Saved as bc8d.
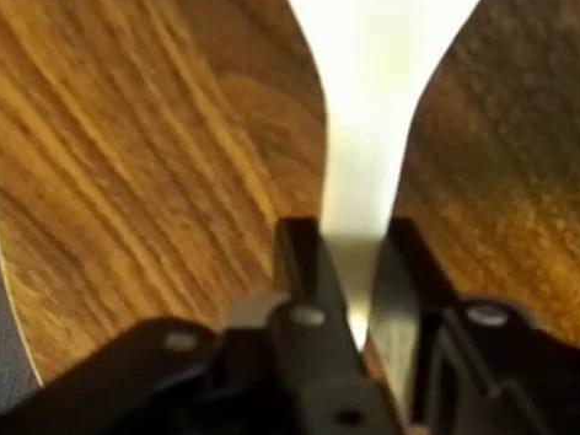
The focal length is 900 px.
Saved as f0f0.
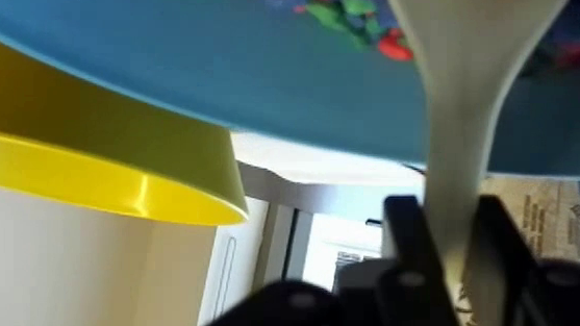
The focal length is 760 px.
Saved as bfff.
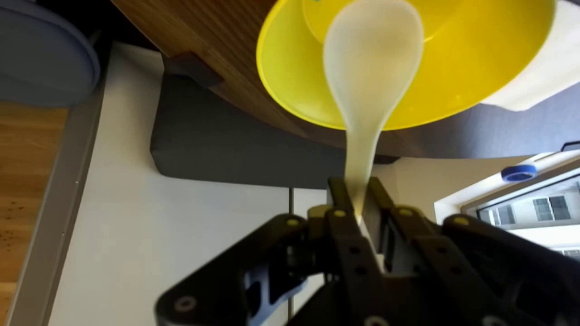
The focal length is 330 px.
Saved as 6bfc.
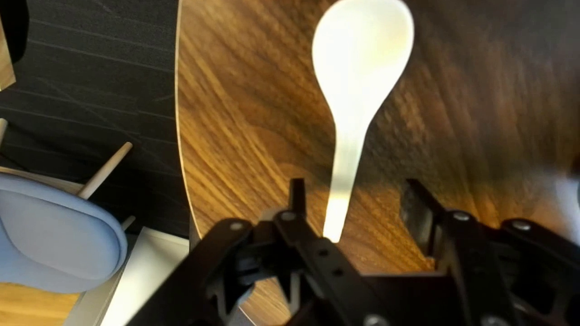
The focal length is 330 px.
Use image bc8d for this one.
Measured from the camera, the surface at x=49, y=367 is 26.1 centimeters away.
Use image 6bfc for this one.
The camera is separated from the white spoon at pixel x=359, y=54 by 13.6 centimeters.
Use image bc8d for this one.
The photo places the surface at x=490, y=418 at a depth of 11.3 centimeters.
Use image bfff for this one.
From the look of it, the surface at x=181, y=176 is 162.0 centimeters from the camera.
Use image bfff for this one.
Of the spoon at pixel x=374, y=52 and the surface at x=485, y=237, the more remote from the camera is the spoon at pixel x=374, y=52.
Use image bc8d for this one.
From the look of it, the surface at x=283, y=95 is 19.6 centimeters from the camera.
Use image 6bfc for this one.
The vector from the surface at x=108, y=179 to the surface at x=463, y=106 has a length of 187.4 centimeters.
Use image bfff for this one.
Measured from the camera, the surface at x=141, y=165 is 166.6 centimeters away.
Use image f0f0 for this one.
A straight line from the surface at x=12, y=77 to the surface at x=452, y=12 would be 19.7 centimeters long.
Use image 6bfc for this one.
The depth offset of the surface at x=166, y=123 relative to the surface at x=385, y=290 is 137.5 centimeters.
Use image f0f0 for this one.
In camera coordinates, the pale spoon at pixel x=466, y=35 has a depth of 14.7 centimeters.
